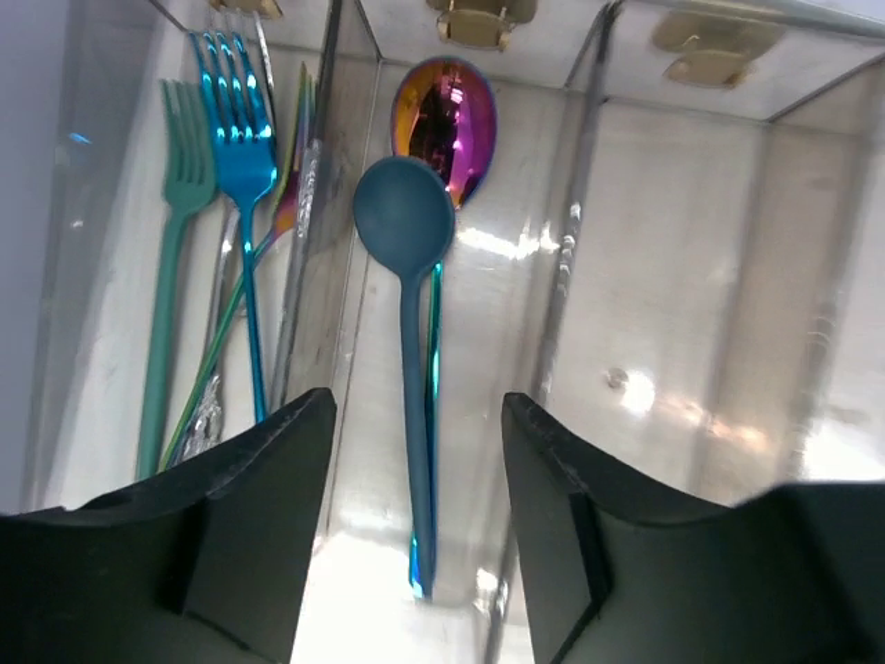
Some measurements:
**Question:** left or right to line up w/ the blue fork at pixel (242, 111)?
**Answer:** Left

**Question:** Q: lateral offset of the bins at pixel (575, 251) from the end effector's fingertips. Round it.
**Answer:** Right: 6 cm

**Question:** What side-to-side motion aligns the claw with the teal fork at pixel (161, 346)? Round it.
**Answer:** Left: 11 cm

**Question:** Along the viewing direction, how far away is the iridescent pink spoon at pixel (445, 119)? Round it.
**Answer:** 20 cm

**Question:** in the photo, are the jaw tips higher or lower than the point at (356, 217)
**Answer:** Lower

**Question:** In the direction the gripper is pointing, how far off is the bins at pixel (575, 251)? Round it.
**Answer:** 9 cm

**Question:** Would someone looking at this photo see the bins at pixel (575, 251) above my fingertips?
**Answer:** Yes

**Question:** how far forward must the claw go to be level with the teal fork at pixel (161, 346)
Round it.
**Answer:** 6 cm

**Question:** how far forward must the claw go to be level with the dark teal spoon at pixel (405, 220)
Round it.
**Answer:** 9 cm

